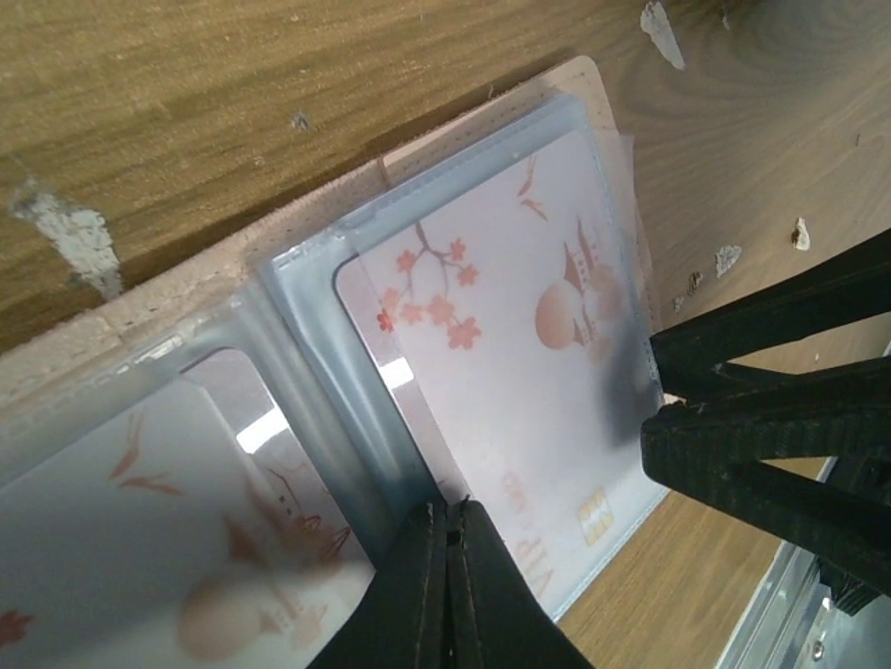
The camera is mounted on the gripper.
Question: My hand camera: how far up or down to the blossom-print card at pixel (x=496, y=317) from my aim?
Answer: 1.4 inches up.

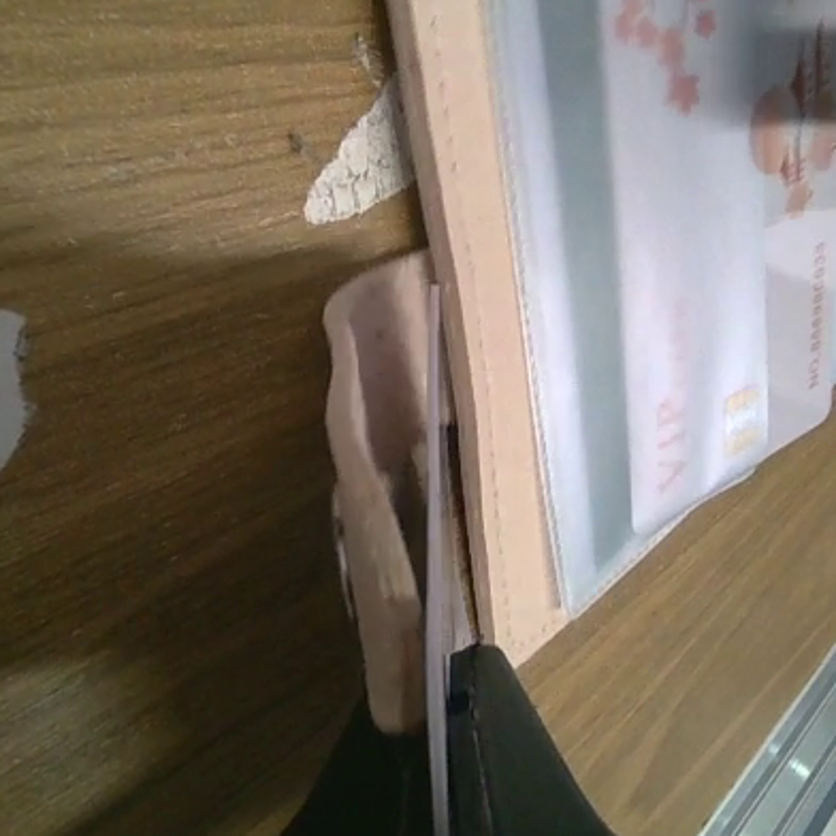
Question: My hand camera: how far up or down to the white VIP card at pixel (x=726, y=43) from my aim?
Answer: 2.6 inches up.

